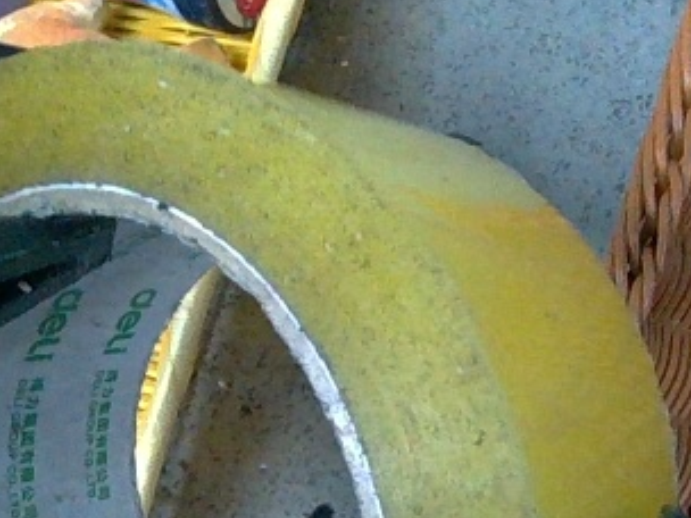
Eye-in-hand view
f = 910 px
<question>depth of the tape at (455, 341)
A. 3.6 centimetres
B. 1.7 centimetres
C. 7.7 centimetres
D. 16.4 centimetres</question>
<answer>C</answer>
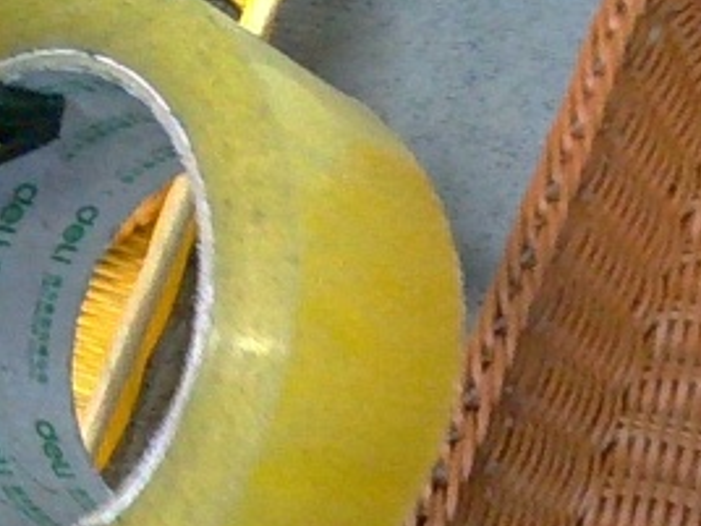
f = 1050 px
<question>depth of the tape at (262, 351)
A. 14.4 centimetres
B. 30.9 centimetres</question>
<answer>A</answer>
